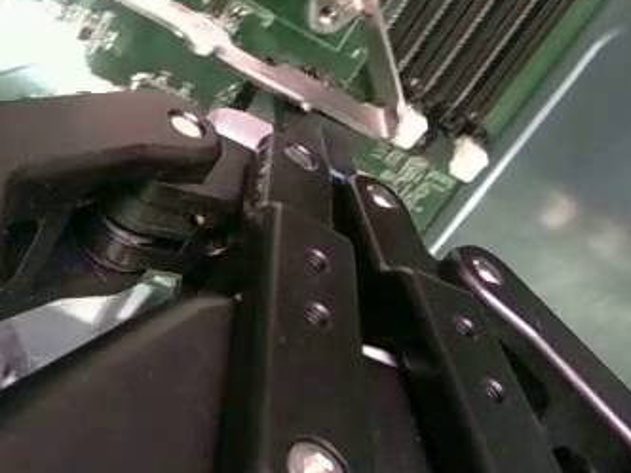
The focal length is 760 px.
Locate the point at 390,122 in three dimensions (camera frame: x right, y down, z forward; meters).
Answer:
(0.019, -0.029, 0.191)

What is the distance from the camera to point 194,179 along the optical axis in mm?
113

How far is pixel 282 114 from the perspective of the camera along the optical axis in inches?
5.75

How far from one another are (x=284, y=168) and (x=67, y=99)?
0.037 m

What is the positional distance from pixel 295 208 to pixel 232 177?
16 mm

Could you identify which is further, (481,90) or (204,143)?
(481,90)

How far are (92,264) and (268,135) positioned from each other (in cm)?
4.0

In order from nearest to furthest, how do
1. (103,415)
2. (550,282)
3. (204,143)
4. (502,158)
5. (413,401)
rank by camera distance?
(103,415) < (413,401) < (204,143) < (550,282) < (502,158)

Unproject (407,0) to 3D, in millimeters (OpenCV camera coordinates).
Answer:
(24, -60, 191)

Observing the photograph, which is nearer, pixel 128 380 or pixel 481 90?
pixel 128 380

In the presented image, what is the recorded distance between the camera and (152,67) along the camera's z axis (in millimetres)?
189

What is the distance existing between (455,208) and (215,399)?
0.160 metres

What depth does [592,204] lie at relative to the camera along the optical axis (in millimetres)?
184

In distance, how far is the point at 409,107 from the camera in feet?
0.635

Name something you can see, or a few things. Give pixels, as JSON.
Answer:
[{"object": "thin bright wire locking lever", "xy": [394, 65]}, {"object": "flat silver bar", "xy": [295, 82]}]

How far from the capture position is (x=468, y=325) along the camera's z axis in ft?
0.330

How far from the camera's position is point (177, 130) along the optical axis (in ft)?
0.366

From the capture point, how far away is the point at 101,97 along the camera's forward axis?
105mm
